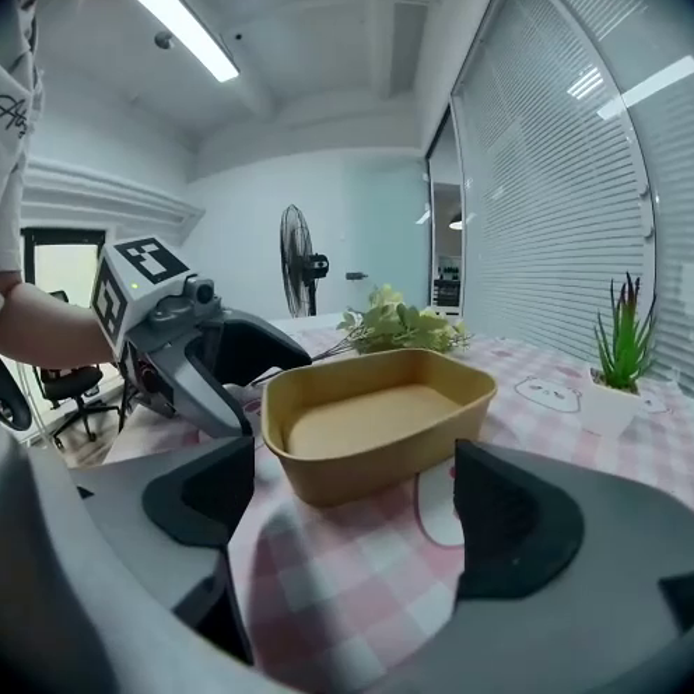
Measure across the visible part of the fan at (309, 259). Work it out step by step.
Actual size ≈ 29.2 cm
Endpoints: (282, 261), (327, 258)
Size in the image = √((327 - 282)² + (261 - 258)²) = 45 px
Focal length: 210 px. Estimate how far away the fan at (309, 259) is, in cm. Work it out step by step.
Distance = focal length × actual size / size in the image = 210 × 29.2 / 45 = 136.3 cm
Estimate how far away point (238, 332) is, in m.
0.19
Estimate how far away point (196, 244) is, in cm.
236.3
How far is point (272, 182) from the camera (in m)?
2.07
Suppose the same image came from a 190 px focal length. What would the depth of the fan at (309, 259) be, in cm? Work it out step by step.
Distance = focal length × actual size / size in the image = 190 × 29.2 / 45 = 123.3 cm
